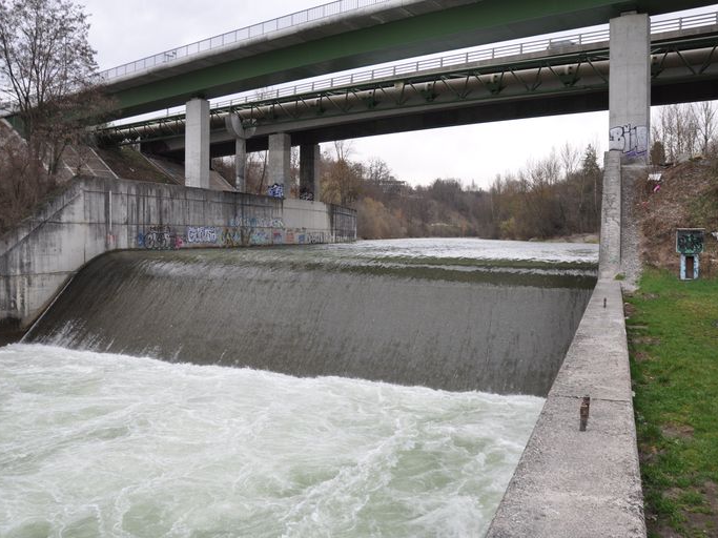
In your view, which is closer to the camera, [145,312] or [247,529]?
[247,529]

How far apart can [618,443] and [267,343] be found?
9954 millimetres

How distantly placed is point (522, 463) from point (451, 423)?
5096mm

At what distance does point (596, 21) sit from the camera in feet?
75.0

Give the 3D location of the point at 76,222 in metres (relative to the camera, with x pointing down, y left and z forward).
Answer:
(-1.70, 10.27, 20.37)

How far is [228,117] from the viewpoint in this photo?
133ft

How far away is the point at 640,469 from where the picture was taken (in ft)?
14.4

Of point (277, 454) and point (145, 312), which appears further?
point (145, 312)

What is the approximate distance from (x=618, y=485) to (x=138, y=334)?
13.6 m

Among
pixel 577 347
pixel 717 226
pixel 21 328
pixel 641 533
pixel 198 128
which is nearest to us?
pixel 641 533

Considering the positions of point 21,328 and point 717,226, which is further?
point 21,328

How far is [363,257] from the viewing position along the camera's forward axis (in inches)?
724

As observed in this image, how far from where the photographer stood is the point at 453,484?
6.95 m

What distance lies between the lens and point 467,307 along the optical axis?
492 inches

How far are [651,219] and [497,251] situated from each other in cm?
1546

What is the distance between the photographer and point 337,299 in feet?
46.0

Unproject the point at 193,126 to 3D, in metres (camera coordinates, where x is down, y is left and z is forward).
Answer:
(-9.34, 10.82, 36.77)

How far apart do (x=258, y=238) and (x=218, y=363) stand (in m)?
20.6

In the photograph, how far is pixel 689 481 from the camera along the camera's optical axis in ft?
13.7

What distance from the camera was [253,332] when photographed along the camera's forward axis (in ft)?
45.2

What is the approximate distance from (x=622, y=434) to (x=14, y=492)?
7068mm

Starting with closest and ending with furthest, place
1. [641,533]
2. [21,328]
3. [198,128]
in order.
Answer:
[641,533] → [21,328] → [198,128]

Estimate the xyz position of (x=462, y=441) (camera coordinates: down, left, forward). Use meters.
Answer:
(2.54, -1.51, 8.24)
